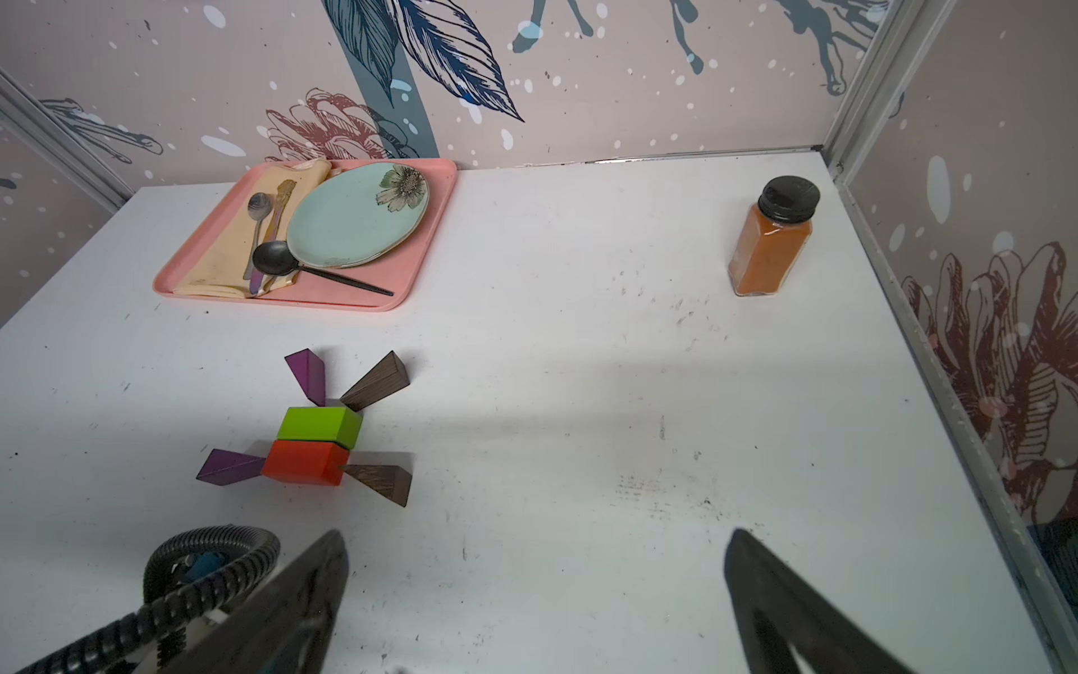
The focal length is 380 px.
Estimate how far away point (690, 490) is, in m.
0.305
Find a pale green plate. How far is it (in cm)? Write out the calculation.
Location: (365, 209)
Edges: (290, 249), (426, 181)
Span in pixels = √((426 - 290)² + (249 - 181)²) = 152 px
Physical span ≈ 19.7 cm
Depth = focal length × physical span / span in pixels = 380 × 19.7 / 152 = 49.2 cm
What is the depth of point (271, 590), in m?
0.073
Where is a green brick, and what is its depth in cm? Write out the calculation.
Location: (323, 424)
Edges: (283, 419), (359, 430)
Span in pixels = √((359 - 283)² + (430 - 419)²) = 77 px
Physical span ≈ 6.9 cm
Depth = focal length × physical span / span in pixels = 380 × 6.9 / 77 = 34.1 cm
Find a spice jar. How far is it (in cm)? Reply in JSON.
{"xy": [776, 230], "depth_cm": 32.2}
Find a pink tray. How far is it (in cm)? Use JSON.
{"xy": [391, 272], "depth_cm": 47.6}
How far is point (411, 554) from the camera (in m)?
0.307
